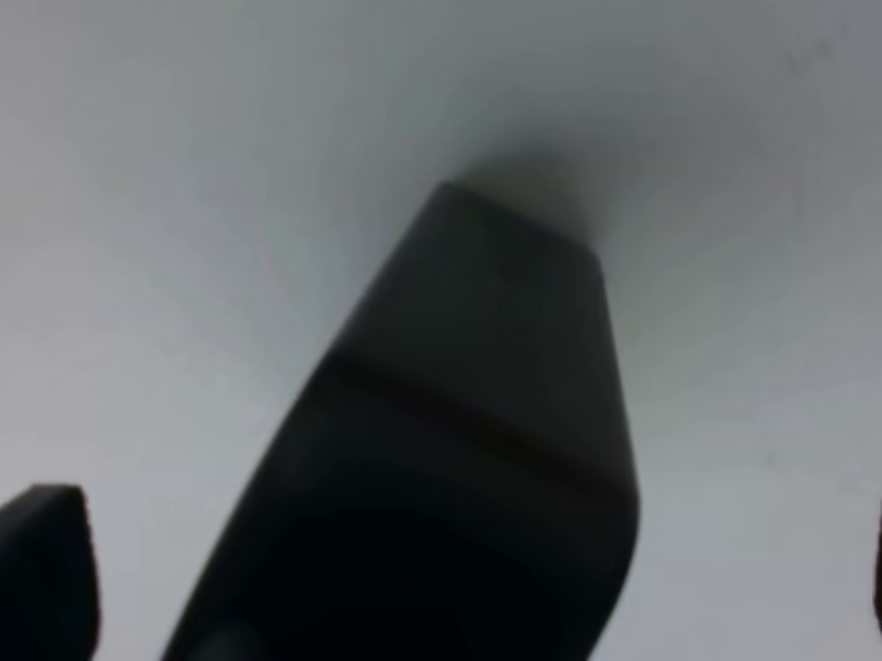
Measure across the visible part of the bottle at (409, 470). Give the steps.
True size ≈ 3.4 cm
Edges: (292, 410), (623, 582)
Size in the image = √((623 − 292)² + (582 − 410)²) = 373 px
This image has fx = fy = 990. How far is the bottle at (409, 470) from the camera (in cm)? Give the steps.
Distance from the camera = focal length × true size / size in the image = 990 × 3.4 / 373 = 9.0 cm
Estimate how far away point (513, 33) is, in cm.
17.8
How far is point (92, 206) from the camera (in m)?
0.192
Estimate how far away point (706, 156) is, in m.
0.182
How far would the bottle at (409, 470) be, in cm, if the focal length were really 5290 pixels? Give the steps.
Distance from the camera = focal length × true size / size in the image = 5290 × 3.4 / 373 = 48.2 cm
